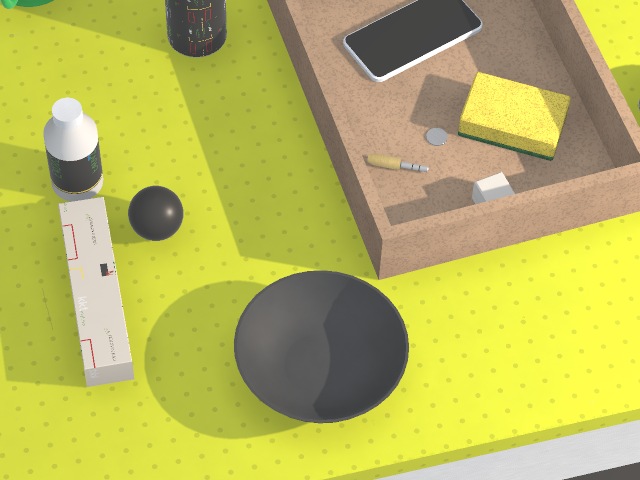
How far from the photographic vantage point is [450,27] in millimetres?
2062

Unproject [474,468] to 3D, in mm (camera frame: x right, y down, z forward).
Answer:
(235, 347, 2810)

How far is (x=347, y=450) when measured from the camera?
178.5 cm

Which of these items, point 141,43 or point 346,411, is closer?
point 346,411

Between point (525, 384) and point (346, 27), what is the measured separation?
48.2 centimetres

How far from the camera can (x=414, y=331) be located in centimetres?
185.9

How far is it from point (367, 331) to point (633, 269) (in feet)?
0.950

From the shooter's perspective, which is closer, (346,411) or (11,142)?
(346,411)

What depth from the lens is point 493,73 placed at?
2038 millimetres

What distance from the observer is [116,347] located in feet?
5.899

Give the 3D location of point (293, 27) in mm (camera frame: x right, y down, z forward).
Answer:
(-29, -229, 1988)

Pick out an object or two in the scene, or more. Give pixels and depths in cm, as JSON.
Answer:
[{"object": "bowl", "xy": [321, 346], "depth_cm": 184.2}, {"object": "box", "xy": [96, 292], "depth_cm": 183.2}]

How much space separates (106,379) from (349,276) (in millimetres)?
260

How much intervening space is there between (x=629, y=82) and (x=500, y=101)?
163 millimetres

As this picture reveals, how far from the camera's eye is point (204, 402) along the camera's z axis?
5.936 ft

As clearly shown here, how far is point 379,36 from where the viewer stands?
2.052 meters

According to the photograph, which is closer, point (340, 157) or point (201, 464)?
point (201, 464)

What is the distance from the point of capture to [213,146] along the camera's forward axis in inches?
77.87
